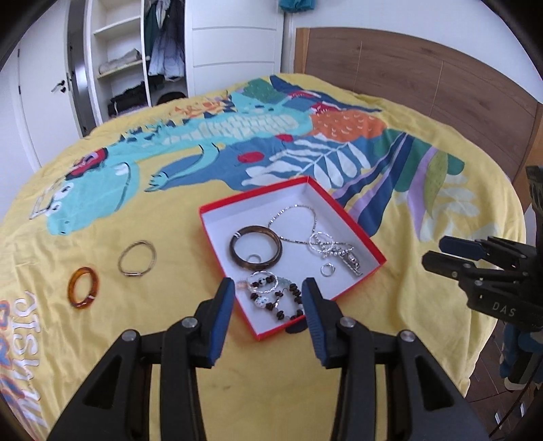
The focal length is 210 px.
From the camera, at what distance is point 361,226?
0.331 meters

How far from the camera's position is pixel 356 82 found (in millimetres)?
821

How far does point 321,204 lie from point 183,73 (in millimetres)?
1390

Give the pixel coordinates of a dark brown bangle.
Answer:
(255, 252)

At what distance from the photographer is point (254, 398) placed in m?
0.166

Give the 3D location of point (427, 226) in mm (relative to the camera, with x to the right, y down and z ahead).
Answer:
(317, -5, 329)

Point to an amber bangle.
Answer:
[83,287]

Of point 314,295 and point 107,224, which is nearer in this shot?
point 314,295

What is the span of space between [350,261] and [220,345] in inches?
10.11

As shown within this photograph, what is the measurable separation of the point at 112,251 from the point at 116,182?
23.3cm

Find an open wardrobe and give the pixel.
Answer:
[135,57]

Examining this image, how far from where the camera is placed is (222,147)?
0.507 metres

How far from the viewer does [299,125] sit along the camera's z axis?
2.047ft

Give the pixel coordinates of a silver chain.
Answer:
(295,221)

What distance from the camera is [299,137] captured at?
557 mm

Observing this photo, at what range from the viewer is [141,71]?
1.071m

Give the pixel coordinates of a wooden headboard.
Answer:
(424, 84)

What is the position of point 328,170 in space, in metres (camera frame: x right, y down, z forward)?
(0.136, -0.132, 0.446)

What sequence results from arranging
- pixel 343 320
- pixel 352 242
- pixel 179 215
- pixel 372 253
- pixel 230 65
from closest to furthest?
pixel 343 320 → pixel 372 253 → pixel 352 242 → pixel 179 215 → pixel 230 65

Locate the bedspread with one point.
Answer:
(101, 339)

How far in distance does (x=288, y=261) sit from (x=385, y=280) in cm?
15.2

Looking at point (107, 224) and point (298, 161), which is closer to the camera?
point (107, 224)

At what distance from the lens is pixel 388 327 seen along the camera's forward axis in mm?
222
